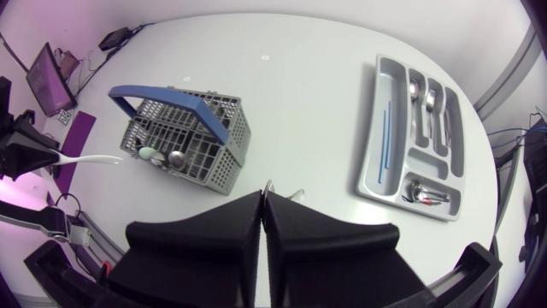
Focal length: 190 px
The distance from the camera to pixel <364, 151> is 36.8 cm.
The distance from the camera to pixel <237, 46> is 54.7 cm.
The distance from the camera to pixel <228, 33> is 58.7 cm.
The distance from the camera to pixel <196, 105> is 20.2 cm.
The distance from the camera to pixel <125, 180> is 40.9 cm.
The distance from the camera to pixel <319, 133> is 39.6 cm.
